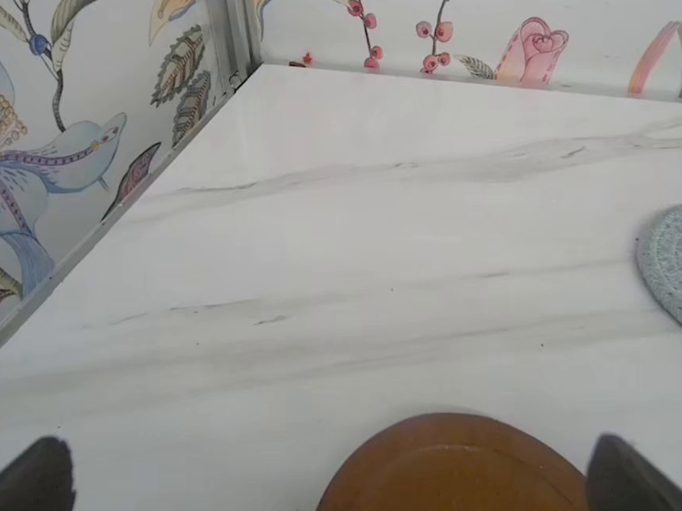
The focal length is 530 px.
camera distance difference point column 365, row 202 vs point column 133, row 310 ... 5.0 centimeters
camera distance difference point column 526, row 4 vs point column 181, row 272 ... 12.7 centimeters
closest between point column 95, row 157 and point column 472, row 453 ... point column 472, row 453
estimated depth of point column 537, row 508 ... 19.8 centimeters
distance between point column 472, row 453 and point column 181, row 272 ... 17.2 centimeters
